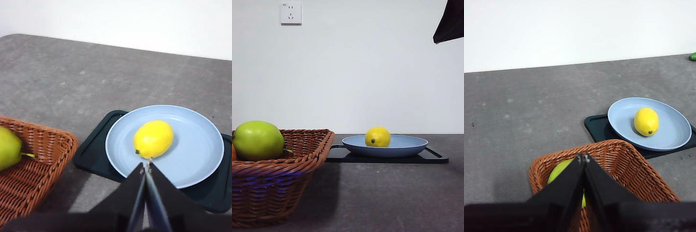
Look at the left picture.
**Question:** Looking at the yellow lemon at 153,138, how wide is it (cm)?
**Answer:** 6.5 centimeters.

